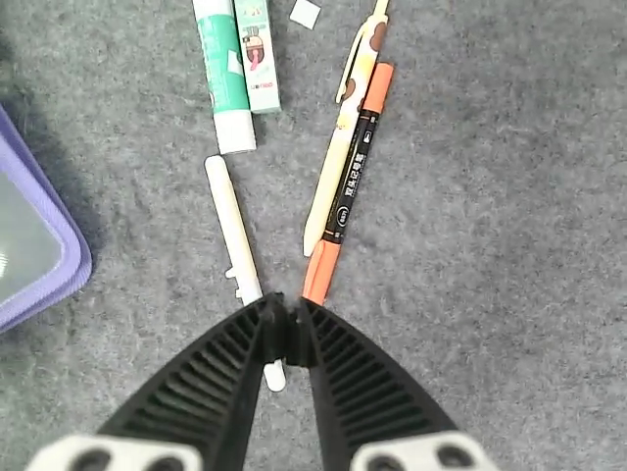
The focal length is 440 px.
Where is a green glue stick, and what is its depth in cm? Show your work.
Position in the image: (233, 142)
Opposite edges: (208, 77), (243, 71)
Size in pixels = √((243 − 208)² + (77 − 71)²) = 36 px
True size ≈ 1.8 cm
Depth = focal length × true size / size in pixels = 440 × 1.8 / 36 = 22.0 cm
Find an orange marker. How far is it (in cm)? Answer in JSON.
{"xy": [325, 254], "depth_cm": 25.0}
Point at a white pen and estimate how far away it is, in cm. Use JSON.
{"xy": [242, 270], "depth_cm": 25.3}
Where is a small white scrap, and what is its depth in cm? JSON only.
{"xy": [308, 17], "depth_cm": 24.0}
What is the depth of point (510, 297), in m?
0.26
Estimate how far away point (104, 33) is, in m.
0.24
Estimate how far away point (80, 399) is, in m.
0.27
